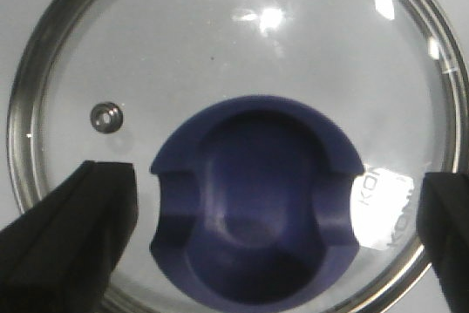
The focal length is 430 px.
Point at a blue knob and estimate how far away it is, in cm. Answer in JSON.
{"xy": [257, 203], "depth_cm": 12.5}
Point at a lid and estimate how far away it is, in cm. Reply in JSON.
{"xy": [262, 38], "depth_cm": 16.6}
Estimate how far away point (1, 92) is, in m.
0.16
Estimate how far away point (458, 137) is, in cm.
17.4
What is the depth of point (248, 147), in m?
0.12
